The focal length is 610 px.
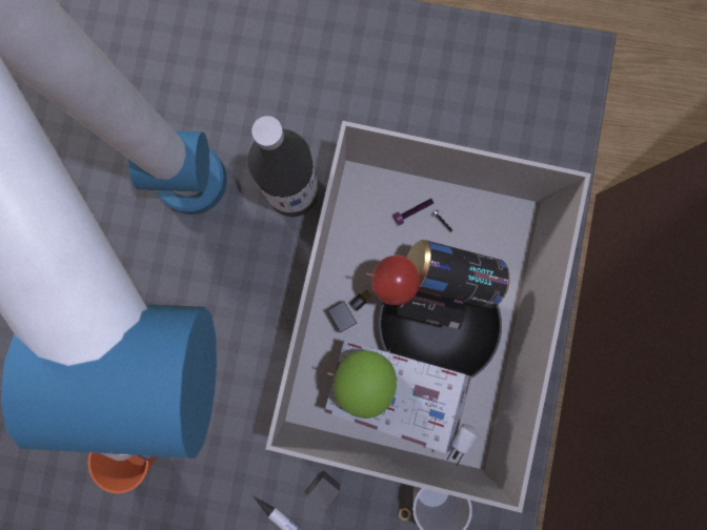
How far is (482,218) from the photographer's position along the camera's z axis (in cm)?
90.0

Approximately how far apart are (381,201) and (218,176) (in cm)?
23.9

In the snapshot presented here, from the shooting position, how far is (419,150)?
2.546ft

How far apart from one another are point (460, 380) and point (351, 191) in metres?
0.320

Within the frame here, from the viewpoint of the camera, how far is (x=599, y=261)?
1.750m

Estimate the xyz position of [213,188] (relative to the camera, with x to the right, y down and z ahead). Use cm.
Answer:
(-20.1, -10.9, 86.6)

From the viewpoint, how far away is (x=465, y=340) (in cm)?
88.0

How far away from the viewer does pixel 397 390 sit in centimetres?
76.5

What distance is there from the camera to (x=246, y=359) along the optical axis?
0.882 m

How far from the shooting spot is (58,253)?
10.48 inches

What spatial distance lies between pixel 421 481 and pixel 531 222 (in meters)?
0.405

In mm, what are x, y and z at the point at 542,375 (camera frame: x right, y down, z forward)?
(220, 129, 726)

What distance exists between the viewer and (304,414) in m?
0.873

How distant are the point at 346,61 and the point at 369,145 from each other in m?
0.194

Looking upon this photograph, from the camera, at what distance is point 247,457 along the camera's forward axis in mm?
870

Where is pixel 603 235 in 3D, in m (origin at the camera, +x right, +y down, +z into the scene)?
(0.700, -0.084, 1.756)

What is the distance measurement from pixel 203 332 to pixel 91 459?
574mm

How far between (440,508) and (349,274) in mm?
349
